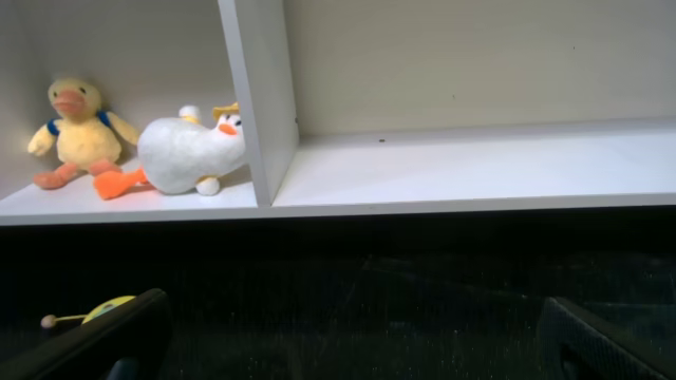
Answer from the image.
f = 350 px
(1) Is the white divider located at [255, 27] positioned to the left or right of the gripper in this frame? Tell me briefly.
Solution: Left, no doubt.
(2) Fingertips: closer than 63 cm to the white plush duck located at [191, 153]? Return a boolean.
Solution: true
(3) How far forward is the white divider located at [255, 27], measured from the fingertips along where the gripper points? Measure in cm. Tell me briefly.
Solution: Close to 25 cm.
(4) How far left/right must the TCP travel to sit in line with the yellow plush duck located at [80, 132]? Measure in cm. Tell me briefly.
Solution: That's 31 cm left.
(5) Along the approach axis only, how far from the fingertips to the yellow plush duck located at [80, 132]? Measure in cm. Tell me briefly.
Solution: Close to 31 cm.
